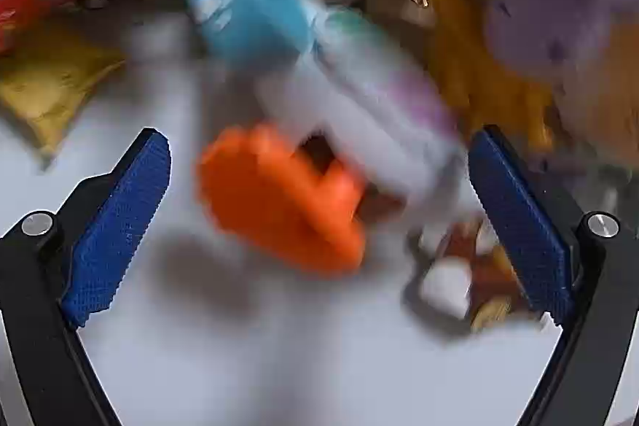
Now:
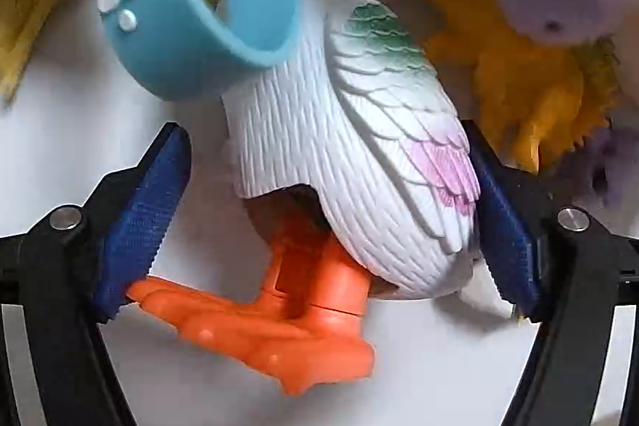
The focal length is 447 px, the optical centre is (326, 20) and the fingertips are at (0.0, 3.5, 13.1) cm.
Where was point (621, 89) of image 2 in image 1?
[562, 126]
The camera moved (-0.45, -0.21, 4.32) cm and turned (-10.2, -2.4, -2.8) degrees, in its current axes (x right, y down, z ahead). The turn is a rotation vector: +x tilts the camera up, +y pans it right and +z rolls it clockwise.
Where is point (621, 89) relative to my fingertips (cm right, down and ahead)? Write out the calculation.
Match in image 1: (562, 126)
Lens distortion: too large to triangulate
Estimated depth ≈ 13.9 cm
Right of the camera ≈ 11.0 cm
Down from the camera ≈ 2.6 cm
Offset = (right, down, depth) - fingertips = (11.0, 2.6, 13.9) - (0.0, 3.5, 13.1) = (11.0, -0.9, 0.8) cm
Between the fingers? no
